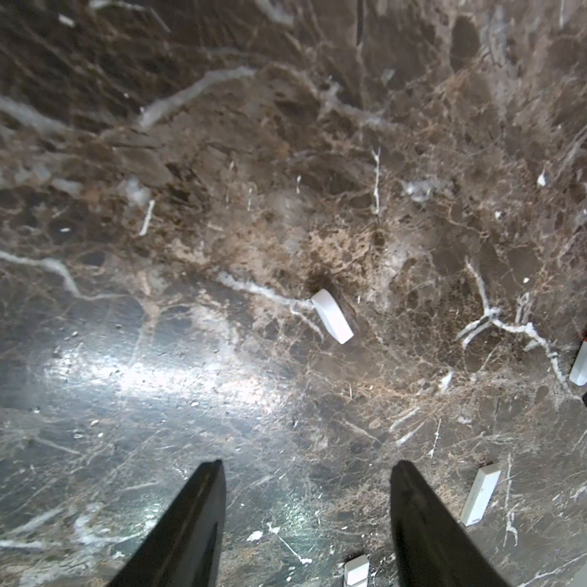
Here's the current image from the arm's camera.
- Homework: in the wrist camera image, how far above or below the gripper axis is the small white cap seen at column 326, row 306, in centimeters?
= 2.0 up
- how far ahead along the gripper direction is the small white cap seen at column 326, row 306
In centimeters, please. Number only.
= 6.0
